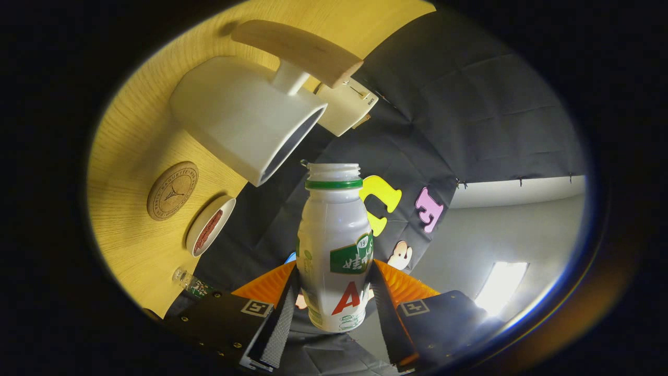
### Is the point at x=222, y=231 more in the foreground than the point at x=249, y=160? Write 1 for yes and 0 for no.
0

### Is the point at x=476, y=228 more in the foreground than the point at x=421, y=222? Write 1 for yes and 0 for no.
0

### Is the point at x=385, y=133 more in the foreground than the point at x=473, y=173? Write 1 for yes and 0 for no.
1

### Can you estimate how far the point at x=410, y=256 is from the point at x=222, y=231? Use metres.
1.31

